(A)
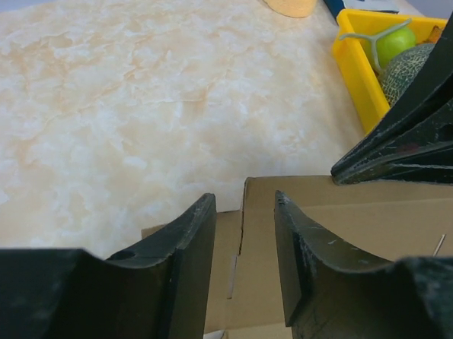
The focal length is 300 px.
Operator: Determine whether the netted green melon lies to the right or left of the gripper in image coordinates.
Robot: Right.
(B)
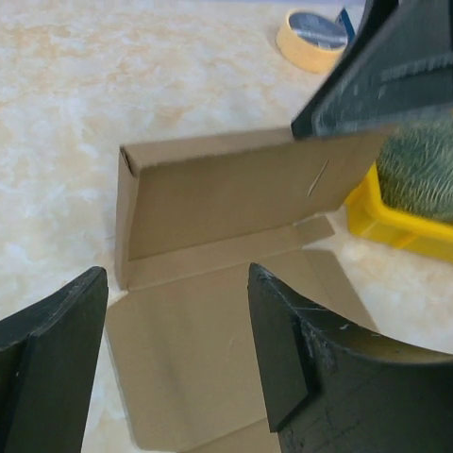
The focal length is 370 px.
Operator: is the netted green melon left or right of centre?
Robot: Right.
